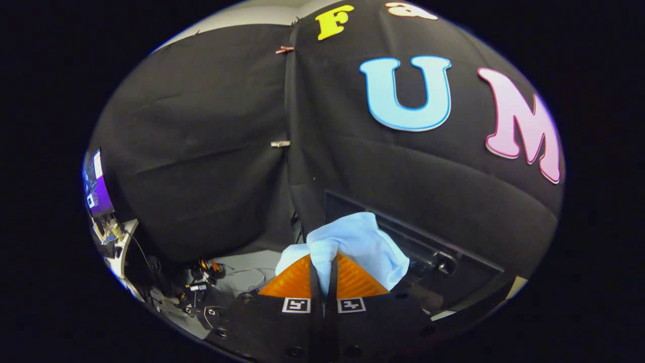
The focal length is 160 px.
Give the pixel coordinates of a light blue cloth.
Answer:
(361,242)

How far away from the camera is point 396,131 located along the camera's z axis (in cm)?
47.6

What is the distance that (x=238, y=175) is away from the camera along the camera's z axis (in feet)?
2.557

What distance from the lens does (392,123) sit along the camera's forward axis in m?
0.473

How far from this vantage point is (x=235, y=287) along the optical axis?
30.18 inches

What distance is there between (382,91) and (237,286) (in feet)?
4.610

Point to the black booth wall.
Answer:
(211, 150)

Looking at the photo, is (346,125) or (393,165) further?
(346,125)

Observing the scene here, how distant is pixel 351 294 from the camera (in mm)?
76

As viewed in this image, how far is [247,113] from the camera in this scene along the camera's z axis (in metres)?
0.680

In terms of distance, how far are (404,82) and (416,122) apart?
159 millimetres

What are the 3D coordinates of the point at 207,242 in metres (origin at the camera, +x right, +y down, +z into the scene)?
(-0.748, 0.392, 0.784)

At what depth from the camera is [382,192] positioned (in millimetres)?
614

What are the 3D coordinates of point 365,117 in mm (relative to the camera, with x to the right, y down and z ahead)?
(140, -296, 541)

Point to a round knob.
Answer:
(446, 265)

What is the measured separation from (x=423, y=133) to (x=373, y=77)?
0.286 meters

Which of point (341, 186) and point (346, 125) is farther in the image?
point (341, 186)

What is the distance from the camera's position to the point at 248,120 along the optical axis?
698 mm

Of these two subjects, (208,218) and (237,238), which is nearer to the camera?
(208,218)

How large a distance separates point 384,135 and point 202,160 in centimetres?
81.5

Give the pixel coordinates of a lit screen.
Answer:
(97, 186)
